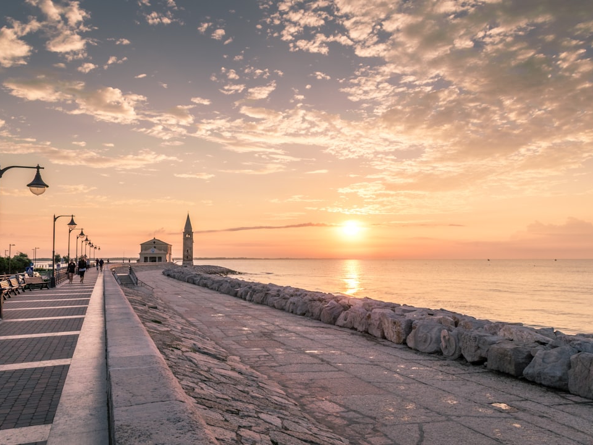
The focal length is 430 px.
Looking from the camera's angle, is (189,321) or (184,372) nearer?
(184,372)

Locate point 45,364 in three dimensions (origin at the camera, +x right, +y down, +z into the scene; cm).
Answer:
(-373, 212, 650)

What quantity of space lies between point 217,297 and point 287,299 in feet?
19.6

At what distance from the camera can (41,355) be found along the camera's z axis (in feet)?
23.5

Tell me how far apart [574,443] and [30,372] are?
6768 millimetres

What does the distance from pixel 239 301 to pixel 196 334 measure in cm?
898

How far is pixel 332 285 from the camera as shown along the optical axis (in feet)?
212

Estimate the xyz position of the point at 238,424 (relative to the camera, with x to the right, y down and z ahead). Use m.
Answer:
(-0.51, 1.79, 3.83)

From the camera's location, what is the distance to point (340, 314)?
12.3m

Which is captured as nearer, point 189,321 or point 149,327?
point 149,327

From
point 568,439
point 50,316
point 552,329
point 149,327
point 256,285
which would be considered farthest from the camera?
point 256,285

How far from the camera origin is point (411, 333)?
922 cm

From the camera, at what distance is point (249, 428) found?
150 inches

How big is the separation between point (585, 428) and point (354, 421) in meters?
2.58

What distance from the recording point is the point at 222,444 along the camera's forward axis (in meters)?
3.02

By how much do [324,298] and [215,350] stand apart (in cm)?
706

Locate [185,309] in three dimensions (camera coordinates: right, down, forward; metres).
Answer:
(-4.00, 3.15, 15.62)

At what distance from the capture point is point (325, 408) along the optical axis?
5513mm

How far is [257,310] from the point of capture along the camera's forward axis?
50.7 ft

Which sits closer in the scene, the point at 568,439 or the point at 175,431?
the point at 175,431

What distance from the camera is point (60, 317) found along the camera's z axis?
456 inches

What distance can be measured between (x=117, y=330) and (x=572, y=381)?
685 cm

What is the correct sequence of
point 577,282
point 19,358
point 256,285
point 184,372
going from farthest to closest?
point 577,282 → point 256,285 → point 19,358 → point 184,372
